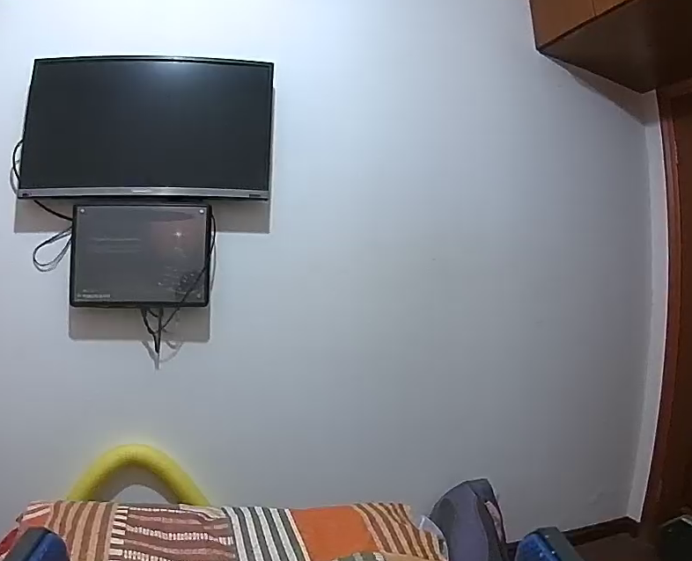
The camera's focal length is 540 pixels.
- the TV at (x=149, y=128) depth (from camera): 1.44 meters
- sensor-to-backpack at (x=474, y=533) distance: 1.53 meters
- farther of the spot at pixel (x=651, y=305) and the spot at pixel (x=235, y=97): the spot at pixel (x=651, y=305)
